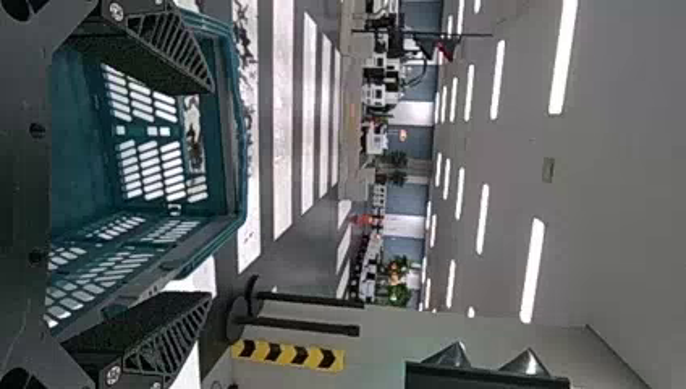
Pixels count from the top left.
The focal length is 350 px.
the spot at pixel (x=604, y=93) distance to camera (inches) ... 111.1
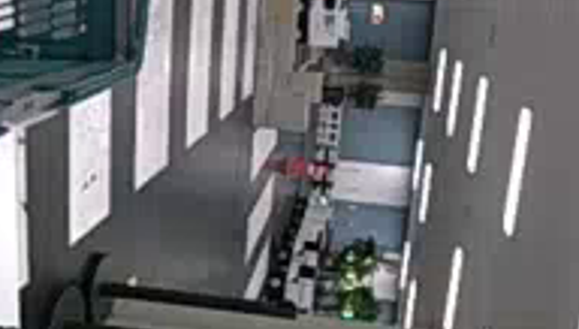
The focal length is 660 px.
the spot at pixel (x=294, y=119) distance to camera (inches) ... 265.4
